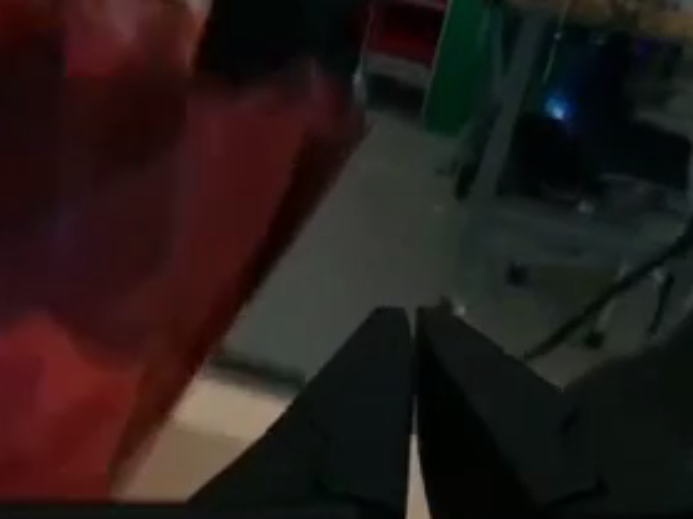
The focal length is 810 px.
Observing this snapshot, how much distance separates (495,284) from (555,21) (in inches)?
36.95

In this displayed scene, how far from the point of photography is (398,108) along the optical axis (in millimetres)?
4113

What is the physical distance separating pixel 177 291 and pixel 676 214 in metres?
2.27

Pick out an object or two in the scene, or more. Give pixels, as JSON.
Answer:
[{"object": "tumbler", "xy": [88, 232]}]

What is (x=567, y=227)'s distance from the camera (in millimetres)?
2270

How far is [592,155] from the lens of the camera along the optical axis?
93.03 inches

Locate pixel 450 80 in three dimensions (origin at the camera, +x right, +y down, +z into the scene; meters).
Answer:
(0.480, -0.823, 3.658)

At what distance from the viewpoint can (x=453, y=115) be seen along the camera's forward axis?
12.237ft

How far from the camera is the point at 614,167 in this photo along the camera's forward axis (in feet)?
7.55

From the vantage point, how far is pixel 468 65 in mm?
3620

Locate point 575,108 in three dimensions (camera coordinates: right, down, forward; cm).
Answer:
(71.8, -47.7, 249.9)

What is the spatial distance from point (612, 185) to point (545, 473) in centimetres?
235.8

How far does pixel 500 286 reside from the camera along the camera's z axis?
8.596 feet

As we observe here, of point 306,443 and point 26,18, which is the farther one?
point 26,18

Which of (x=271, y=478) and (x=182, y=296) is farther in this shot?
(x=182, y=296)

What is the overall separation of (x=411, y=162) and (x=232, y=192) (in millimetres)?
3503

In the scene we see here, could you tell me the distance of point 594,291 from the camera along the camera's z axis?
8.716ft

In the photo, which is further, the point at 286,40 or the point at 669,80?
the point at 669,80
